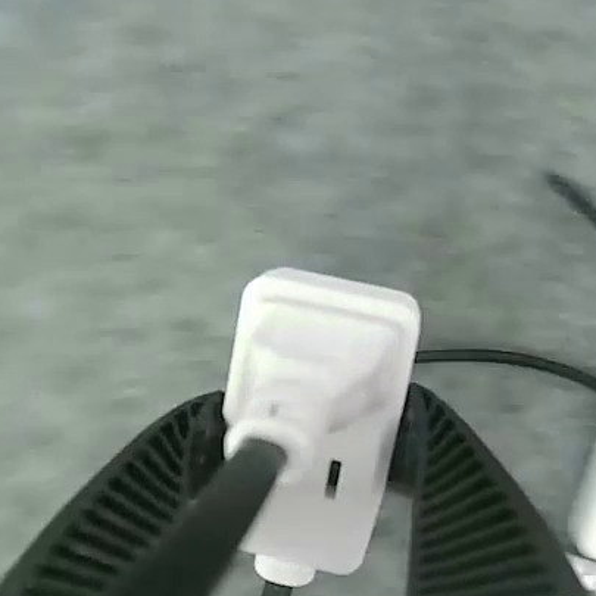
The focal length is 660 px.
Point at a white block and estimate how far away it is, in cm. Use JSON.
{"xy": [324, 340], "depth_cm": 11.7}
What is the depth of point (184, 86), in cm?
20.6
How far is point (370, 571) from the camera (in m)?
0.20
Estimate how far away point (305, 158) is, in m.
0.21
